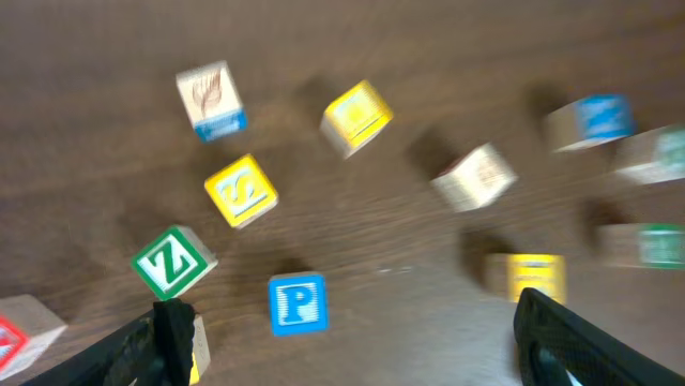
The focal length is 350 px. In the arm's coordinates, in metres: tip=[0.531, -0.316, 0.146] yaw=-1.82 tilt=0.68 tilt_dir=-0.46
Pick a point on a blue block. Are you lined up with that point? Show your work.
Blue block: pixel (298, 303)
Spot straight below the gripper: (308, 288)
Gap right in the picture ≈ -0.006 m
Gap up in the picture ≈ -0.009 m
Picture right, in the arm's axes = (cos(yaw), sin(yaw)) = (cos(-1.82), sin(-1.82)) = (-0.247, -0.969)
Picture up, in the arm's axes = (-sin(yaw), cos(yaw)) = (0.969, -0.247)
Move = gap right × picture right + gap up × picture up = -0.006 × (-0.247, -0.969) + (-0.009) × (0.969, -0.247) = (-0.007, 0.008) m
Goal = tip + move = (0.531, -0.316) + (-0.007, 0.008) = (0.524, -0.308) m
Distance to move = √((-0.007)² + 0.008²) = 0.011 m
Lined up (within 0.02 m)? 0.011 < 0.02, so yes
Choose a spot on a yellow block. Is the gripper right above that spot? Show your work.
Yellow block: pixel (239, 188)
Spot straight below the gripper: (308, 288)
Gap right in the picture ≈ -0.044 m
Gap up in the picture ≈ 0.059 m
Picture right, in the arm's axes = (cos(yaw), sin(yaw)) = (cos(-1.82), sin(-1.82)) = (-0.247, -0.969)
Picture up, in the arm's axes = (-sin(yaw), cos(yaw)) = (0.969, -0.247)
Move = gap right × picture right + gap up × picture up = -0.044 × (-0.247, -0.969) + 0.059 × (0.969, -0.247) = (0.068, 0.028) m
Goal = tip + move = (0.531, -0.316) + (0.068, 0.028) = (0.599, -0.288) m
Distance to move = √(0.068² + 0.028²) = 0.074 m
Lined up (within 0.02 m)? 0.074 ≥ 0.02, so no
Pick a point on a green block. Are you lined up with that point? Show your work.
Green block: pixel (174, 262)
Spot straight below the gripper: (308, 288)
Gap right in the picture ≈ -0.077 m
Gap up in the picture ≈ 0.014 m
Picture right, in the arm's axes = (cos(yaw), sin(yaw)) = (cos(-1.82), sin(-1.82)) = (-0.247, -0.969)
Picture up, in the arm's axes = (-sin(yaw), cos(yaw)) = (0.969, -0.247)
Move = gap right × picture right + gap up × picture up = -0.077 × (-0.247, -0.969) + 0.014 × (0.969, -0.247) = (0.033, 0.071) m
Goal = tip + move = (0.531, -0.316) + (0.033, 0.071) = (0.564, -0.245) m
Distance to move = √(0.033² + 0.071²) = 0.078 m
Lined up (within 0.02 m)? 0.078 ≥ 0.02, so no
